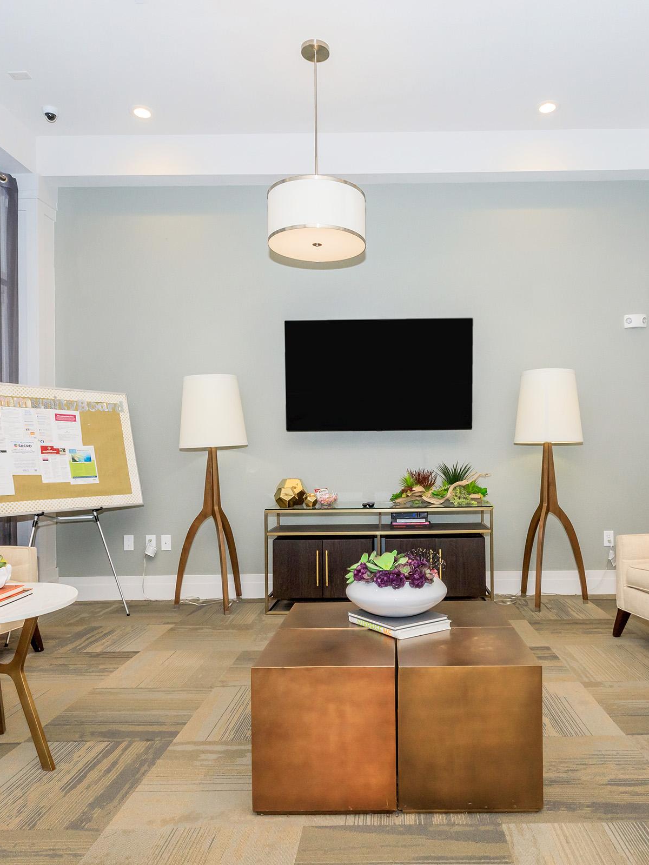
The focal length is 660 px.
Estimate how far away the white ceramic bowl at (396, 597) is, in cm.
215.2
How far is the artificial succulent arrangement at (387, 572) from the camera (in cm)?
221.1
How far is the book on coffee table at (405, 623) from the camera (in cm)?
216.4
